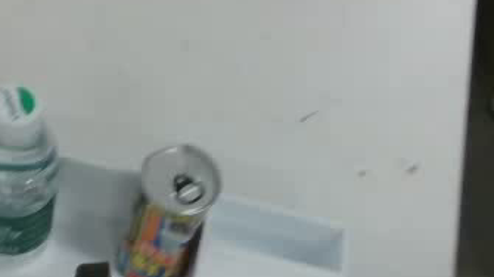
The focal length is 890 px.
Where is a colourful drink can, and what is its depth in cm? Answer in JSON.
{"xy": [165, 221], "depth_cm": 58.7}
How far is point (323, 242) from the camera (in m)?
0.669
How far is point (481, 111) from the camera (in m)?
1.954
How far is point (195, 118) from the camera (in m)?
0.777
